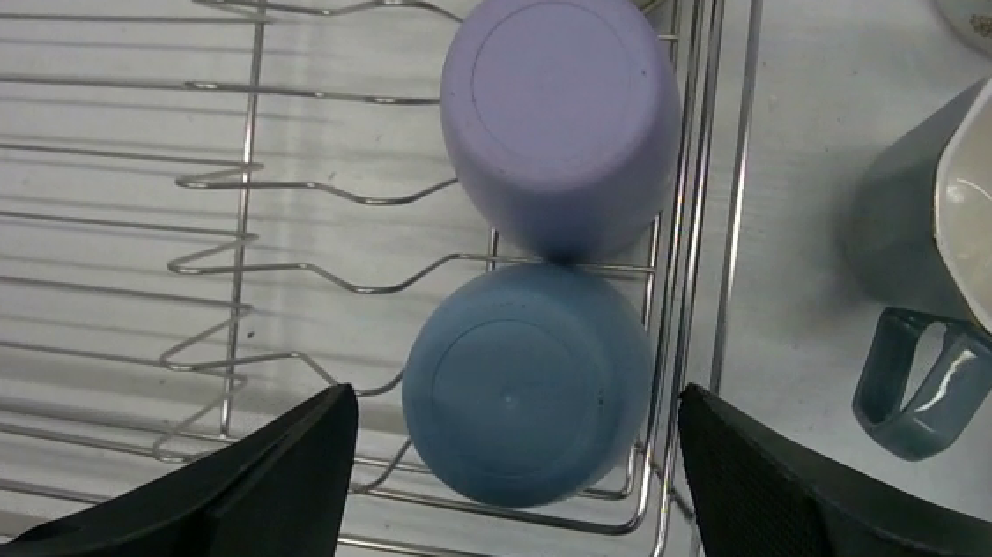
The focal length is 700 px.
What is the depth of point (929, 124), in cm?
19.6
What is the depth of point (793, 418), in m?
0.279
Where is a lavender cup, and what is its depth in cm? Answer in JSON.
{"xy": [562, 106], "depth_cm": 16.0}
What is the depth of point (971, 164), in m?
0.181
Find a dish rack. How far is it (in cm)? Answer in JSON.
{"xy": [210, 221], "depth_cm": 32.1}
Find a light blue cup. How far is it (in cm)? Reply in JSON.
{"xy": [527, 376], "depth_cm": 16.1}
